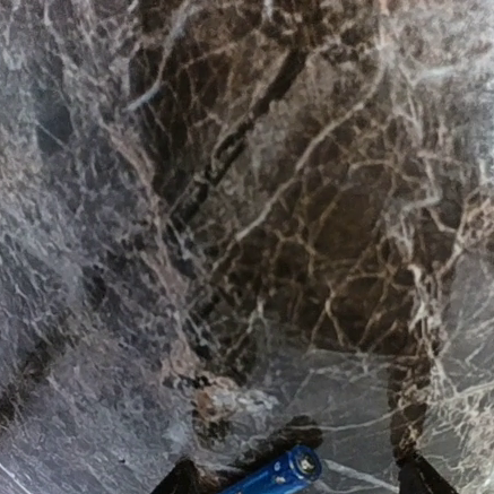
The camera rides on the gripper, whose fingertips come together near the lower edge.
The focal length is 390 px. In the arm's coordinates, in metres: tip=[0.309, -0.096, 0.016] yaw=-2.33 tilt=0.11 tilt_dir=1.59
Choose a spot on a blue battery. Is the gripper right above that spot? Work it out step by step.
Blue battery: at (295, 469)
Spot straight below the gripper: (301, 478)
Offset right in the image ~ -0.001 m
Offset up in the image ~ 0.010 m
Image right, in the arm's axes = (cos(yaw), sin(yaw)) = (cos(-2.33), sin(-2.33)) = (-0.688, -0.725)
Image up, in the arm's axes = (-sin(yaw), cos(yaw)) = (0.725, -0.688)
Move = offset right * image right + offset up * image up = -0.001 * (-0.688, -0.725) + 0.010 * (0.725, -0.688) = (0.008, -0.006) m
New position = tip + move = (0.309, -0.096) + (0.008, -0.006) = (0.317, -0.102) m
Distance to move = sqrt(0.008**2 + (-0.006)**2) = 0.010 m
Lined up (within 0.02 m)? 0.010 < 0.02, so yes
